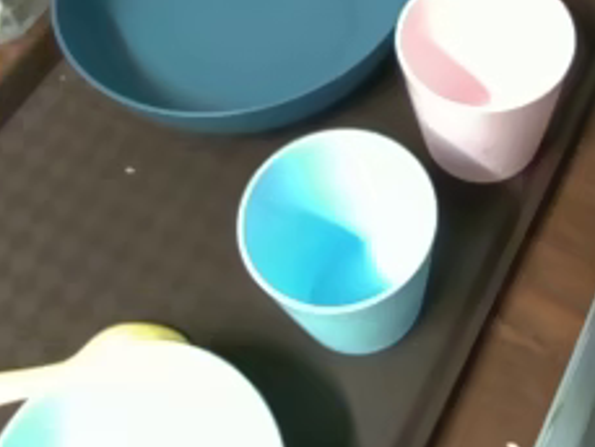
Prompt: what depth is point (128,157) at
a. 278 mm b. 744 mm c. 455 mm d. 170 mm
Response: c

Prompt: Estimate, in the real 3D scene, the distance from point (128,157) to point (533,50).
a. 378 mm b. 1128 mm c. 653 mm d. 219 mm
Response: d

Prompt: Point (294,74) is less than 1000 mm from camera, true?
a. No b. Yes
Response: b

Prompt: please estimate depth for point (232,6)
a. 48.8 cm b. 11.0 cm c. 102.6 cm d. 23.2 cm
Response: a

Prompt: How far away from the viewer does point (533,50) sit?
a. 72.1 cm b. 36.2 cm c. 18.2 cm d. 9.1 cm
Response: b

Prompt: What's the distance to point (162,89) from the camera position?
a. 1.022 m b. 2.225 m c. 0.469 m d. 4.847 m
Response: c

